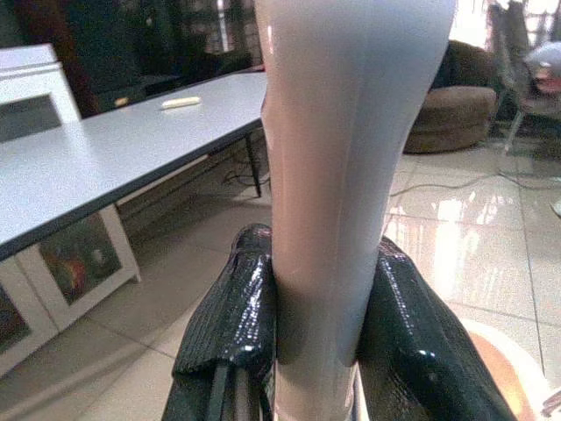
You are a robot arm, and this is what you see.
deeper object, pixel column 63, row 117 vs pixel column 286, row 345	Pixel column 63, row 117
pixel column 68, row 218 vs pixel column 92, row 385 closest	Pixel column 68, row 218
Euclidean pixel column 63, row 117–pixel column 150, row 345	73.0 centimeters
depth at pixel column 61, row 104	106.0 centimeters
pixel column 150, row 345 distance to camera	106.8 centimeters
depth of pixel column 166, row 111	102.9 centimeters
